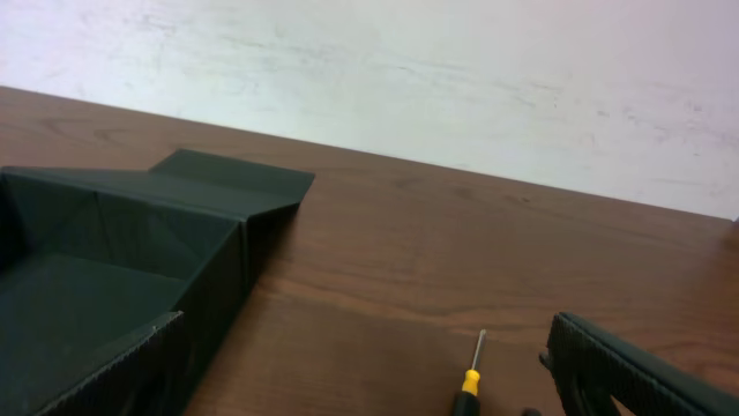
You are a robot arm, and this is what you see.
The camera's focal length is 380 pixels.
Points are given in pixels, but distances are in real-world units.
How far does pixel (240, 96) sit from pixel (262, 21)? 11.9 cm
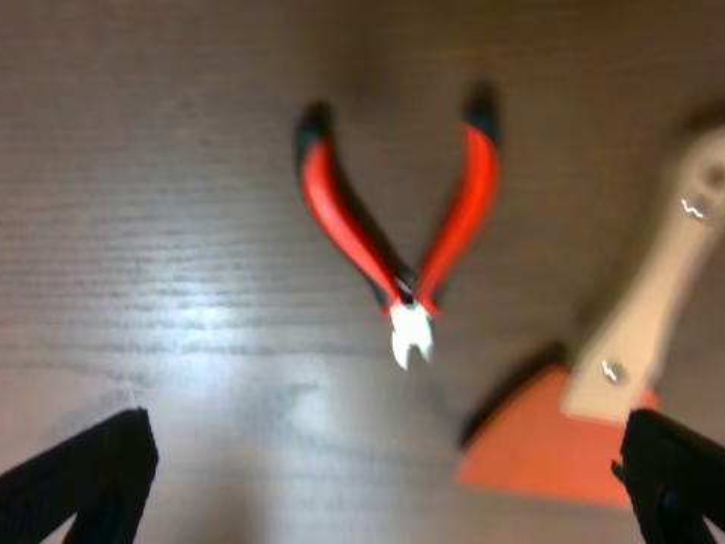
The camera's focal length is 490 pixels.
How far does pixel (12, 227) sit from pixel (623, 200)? 23.9 cm
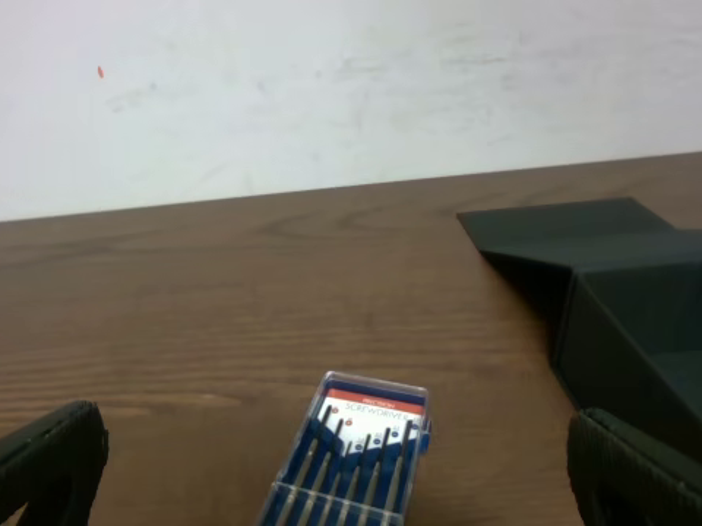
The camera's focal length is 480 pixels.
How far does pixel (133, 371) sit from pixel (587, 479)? 33.4 cm
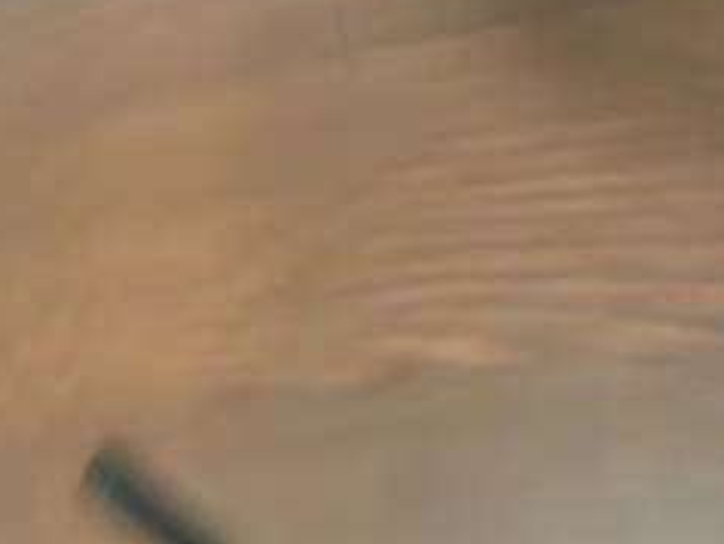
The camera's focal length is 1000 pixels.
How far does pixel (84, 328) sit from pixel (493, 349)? 19.6 cm
